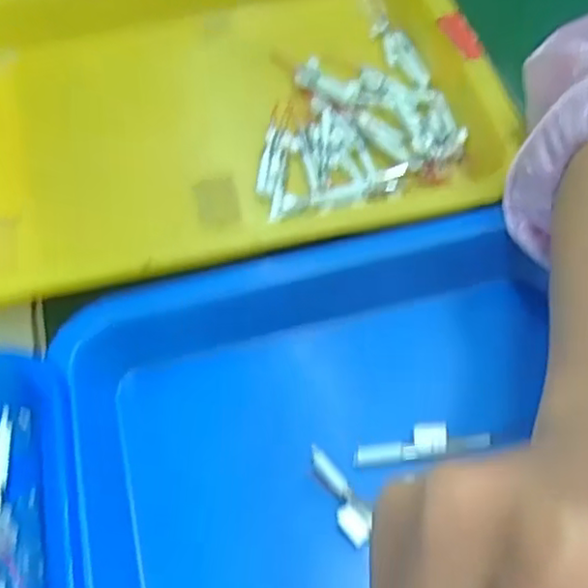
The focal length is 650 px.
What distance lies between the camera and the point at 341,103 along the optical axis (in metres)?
0.412

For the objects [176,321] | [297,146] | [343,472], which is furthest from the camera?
[297,146]

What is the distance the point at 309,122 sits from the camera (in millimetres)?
409

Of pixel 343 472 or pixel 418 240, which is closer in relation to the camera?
pixel 343 472

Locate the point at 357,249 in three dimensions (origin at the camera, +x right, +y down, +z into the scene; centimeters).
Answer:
(3.0, -2.0, 31.5)

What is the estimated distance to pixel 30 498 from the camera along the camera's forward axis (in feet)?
0.876

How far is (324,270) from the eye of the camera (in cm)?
30.9

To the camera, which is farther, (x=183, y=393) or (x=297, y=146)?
(x=297, y=146)

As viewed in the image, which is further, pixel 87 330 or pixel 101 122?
pixel 101 122

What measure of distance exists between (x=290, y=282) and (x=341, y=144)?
12.0 cm

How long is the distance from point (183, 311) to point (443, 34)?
0.785 ft

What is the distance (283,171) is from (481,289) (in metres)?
0.130

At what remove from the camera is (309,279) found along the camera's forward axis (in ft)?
1.014

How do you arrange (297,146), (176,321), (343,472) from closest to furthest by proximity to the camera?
(343,472) < (176,321) < (297,146)

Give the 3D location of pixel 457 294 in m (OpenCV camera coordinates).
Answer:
(0.083, 0.001, 0.328)

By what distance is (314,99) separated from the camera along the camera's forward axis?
0.412 meters

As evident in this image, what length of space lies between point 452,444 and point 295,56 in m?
0.337

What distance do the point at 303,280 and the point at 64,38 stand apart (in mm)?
271

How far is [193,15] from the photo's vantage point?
0.477 meters

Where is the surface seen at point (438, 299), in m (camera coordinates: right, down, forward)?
(0.073, 0.003, 0.328)

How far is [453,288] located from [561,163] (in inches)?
2.98

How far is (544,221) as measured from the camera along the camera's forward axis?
303 millimetres

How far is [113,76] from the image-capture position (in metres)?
0.452
